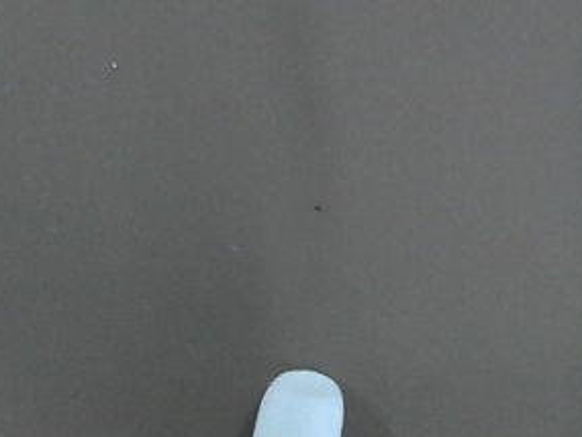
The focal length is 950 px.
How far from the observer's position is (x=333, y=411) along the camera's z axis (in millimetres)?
195

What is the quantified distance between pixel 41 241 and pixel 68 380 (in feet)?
0.10

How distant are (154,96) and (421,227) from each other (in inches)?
2.57

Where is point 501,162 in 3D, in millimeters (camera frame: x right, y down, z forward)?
(47, -12, 207)

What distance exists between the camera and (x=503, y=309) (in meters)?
0.21

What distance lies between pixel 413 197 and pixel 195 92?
0.05m

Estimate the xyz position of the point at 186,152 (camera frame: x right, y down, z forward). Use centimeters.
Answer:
(-2.3, -1.5, 21.1)

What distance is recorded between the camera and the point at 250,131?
0.690 ft

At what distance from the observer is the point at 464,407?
8.07 inches

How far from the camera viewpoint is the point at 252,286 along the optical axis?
20.9 cm

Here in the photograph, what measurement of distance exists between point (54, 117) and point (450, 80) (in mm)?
87

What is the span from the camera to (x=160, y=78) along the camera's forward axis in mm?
212

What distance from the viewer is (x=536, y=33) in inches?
8.18

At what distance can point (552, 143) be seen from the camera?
207 mm

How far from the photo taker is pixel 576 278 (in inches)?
8.07

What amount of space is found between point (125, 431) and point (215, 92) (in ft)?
0.25

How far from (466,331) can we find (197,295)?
0.06m

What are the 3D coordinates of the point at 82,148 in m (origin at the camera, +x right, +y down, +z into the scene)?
(-0.045, -0.015, 0.212)
